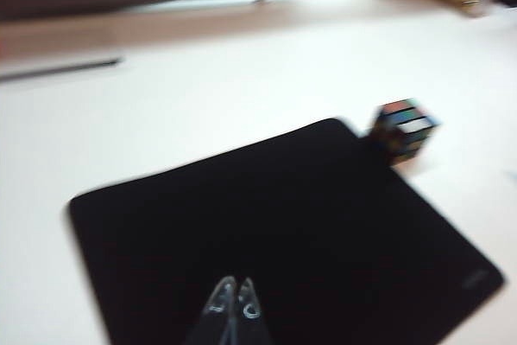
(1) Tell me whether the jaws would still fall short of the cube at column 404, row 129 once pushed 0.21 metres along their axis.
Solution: Yes.
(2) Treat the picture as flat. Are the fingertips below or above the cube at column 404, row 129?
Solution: The fingertips appear below the cube at column 404, row 129 in the picture.
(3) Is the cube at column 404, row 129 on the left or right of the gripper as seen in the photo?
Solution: Going by the photo, right.
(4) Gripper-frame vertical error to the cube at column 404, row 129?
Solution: It's 0.144 metres down in the gripper's frame.
